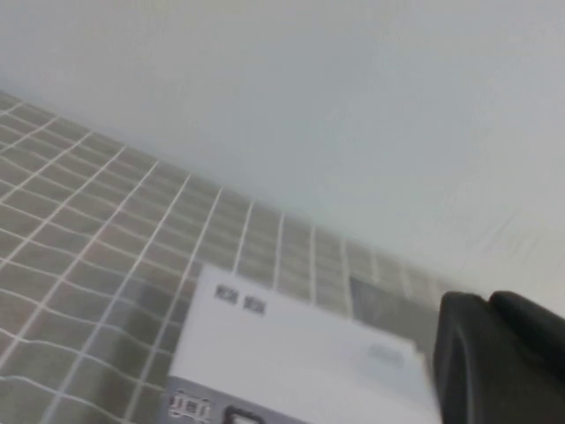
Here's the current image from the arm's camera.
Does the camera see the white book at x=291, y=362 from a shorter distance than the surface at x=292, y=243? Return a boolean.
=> true
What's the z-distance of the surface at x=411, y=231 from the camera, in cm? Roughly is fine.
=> 90 centimeters
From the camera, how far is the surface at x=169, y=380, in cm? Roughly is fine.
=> 36 centimeters
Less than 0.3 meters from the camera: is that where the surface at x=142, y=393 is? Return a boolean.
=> false
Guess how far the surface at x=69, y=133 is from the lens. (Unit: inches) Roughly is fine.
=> 31 inches
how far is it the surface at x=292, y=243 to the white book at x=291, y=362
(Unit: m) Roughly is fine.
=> 0.38 meters
